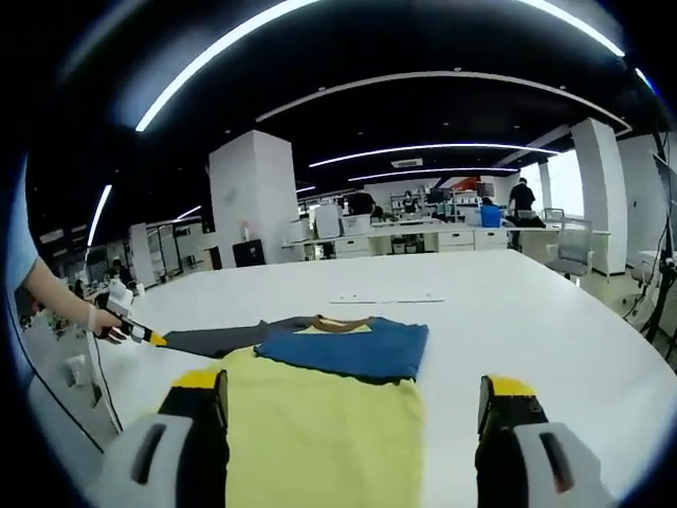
The photo places the yellow shirt seen at x=323, y=423 at a depth of 20.6 cm.
Seen from the camera, of the spot at x=217, y=342 and the spot at x=308, y=416 the further one is the spot at x=217, y=342.
The distance from the camera to the white table seen at x=529, y=328 is 30.1 cm.
The estimated distance from the white table seen at x=529, y=328 to the yellow shirt seen at x=323, y=423 is 37.4 cm.
